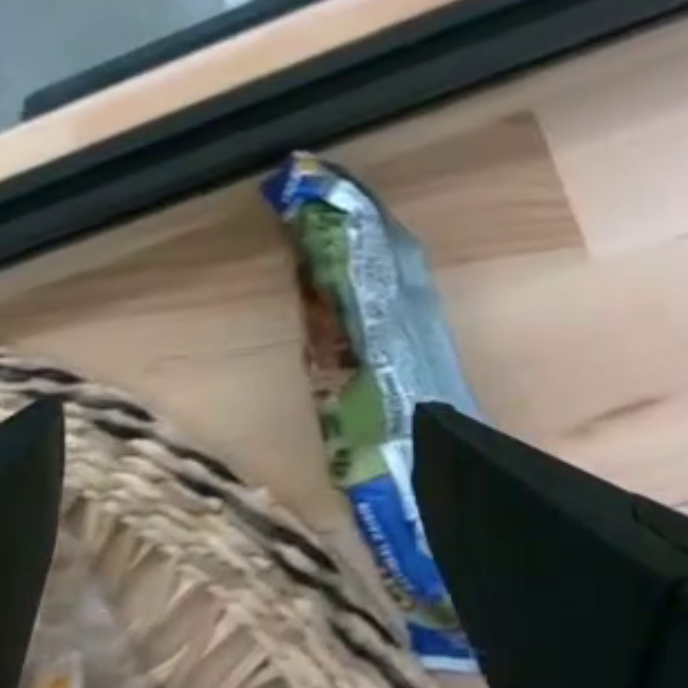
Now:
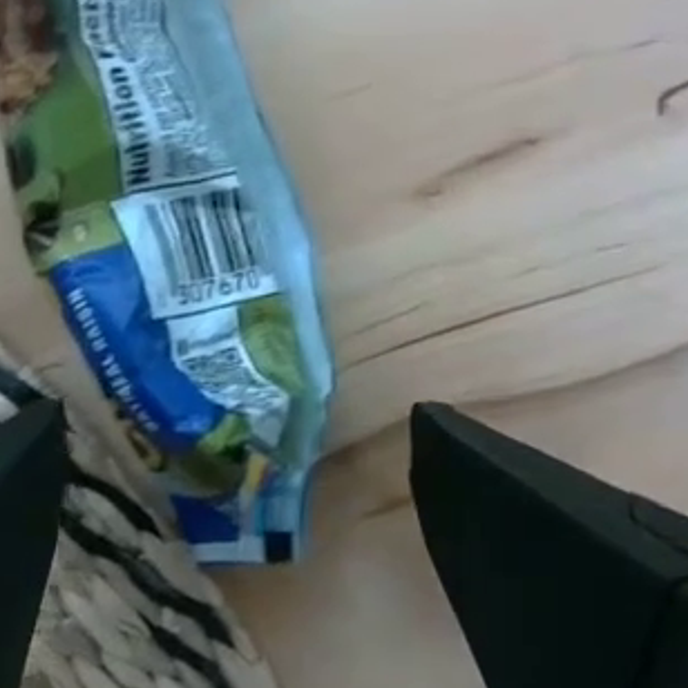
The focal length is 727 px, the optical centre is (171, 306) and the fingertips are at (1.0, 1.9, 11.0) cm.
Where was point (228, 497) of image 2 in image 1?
[452, 630]
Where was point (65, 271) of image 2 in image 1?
[356, 490]
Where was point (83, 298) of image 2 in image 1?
[368, 508]
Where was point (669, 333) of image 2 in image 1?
out of view
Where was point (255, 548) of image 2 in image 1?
[471, 664]
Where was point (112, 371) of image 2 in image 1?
[385, 553]
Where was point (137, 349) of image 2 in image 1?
[400, 540]
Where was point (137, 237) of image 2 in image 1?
[395, 467]
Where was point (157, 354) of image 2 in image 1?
[411, 543]
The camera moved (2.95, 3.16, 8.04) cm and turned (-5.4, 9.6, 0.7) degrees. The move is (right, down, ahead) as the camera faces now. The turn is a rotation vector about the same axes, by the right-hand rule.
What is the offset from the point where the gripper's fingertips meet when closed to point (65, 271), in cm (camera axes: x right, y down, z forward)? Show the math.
Match in image 1: (356, 490)
Lens distortion: small
Corrected for the turn = (356, 490) rotated by (5.4, -9.6, -0.7) degrees = (230, 413)
Parallax in x = 230 - 65 = 165 px
Pixels from centre = 230 - 171 = 59 px
Depth = (focal length * move right - pixels from centre * move ahead) / parallax = (727 * 2.95 - 59 * 8.04) / 165 = (2144.65 - 474.36) / 165 = 1670.29 / 165 = 10.1 cm
Right of the camera = (x - centre x) * depth / focal length = (65 - 171) * 10.1 / 727 = -1.5 cm
Down from the camera = (y - centre y) * depth / focal length = (271 - 306) * 10.1 / 727 = -0.5 cm
From the fingertips = (right, down, depth) - fingertips = (-1.5, -0.5, 10.1) - (1.0, 1.9, 11.0) = (-2.5, -2.4, -0.9) cm
If I closed now, would that point be between the fingertips? no
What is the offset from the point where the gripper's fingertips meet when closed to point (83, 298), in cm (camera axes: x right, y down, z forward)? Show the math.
Match in image 1: (368, 508)
Lens distortion: small
Corrected for the turn = (368, 508) rotated by (5.4, -9.6, -0.7) degrees = (241, 429)
Parallax in x = 241 - 83 = 158 px
Pixels from centre = 241 - 171 = 70 px
Depth = (focal length * move right - pixels from centre * move ahead) / parallax = (727 * 2.95 - 70 * 8.04) / 158 = (2144.65 - 562.8) / 158 = 1581.85 / 158 = 10.0 cm
Right of the camera = (x - centre x) * depth / focal length = (83 - 171) * 10.0 / 727 = -1.2 cm
Down from the camera = (y - centre y) * depth / focal length = (298 - 306) * 10.0 / 727 = -0.1 cm
From the fingertips = (right, down, depth) - fingertips = (-1.2, -0.1, 10.0) - (1.0, 1.9, 11.0) = (-2.2, -2.0, -1.0) cm
If I closed now, would that point be between the fingertips? no
